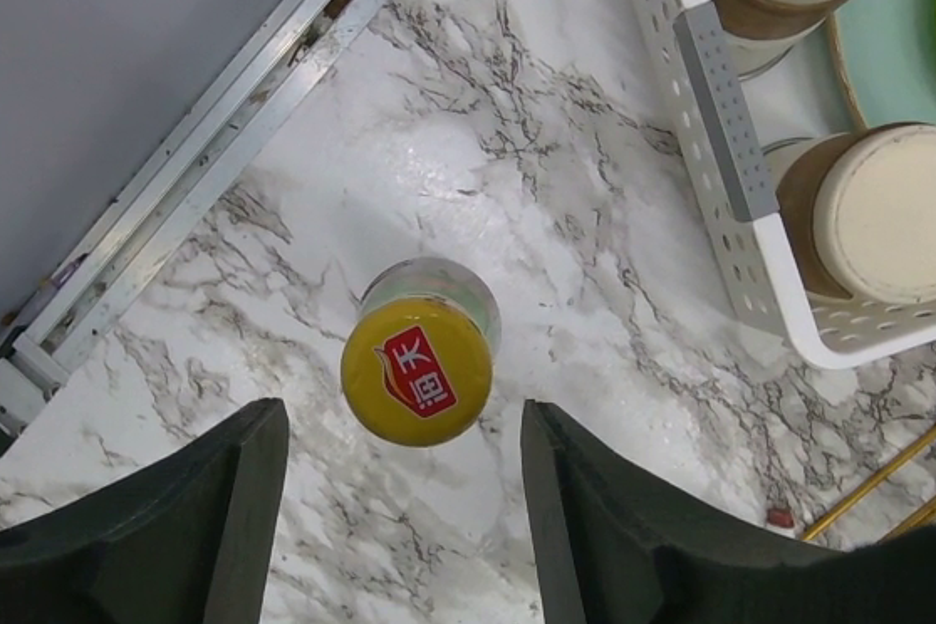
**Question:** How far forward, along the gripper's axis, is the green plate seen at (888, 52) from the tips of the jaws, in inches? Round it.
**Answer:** 8in

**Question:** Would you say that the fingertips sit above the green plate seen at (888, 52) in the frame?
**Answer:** no

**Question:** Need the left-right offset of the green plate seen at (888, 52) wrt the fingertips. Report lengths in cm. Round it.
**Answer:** right 21cm

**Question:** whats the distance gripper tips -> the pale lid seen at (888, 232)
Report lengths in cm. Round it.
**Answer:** 20cm

